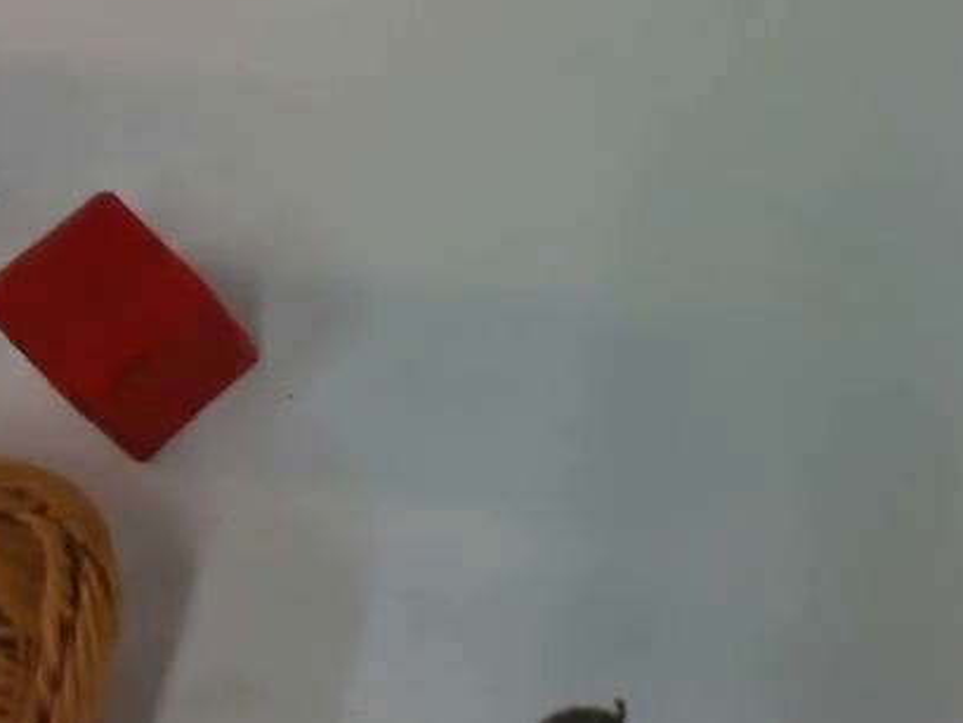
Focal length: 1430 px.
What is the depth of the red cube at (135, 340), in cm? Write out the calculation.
Real span ≈ 6.6 cm
Edge pixels: (41, 242), (202, 411)
Span in pixels = √((202 − 41)² + (411 − 242)²) = 233 px
Depth = focal length × real span ÷ span in pixels = 1430 × 6.6 ÷ 233 = 40.5 cm
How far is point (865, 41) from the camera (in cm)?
49.3
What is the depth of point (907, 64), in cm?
49.0
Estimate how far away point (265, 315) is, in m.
0.46
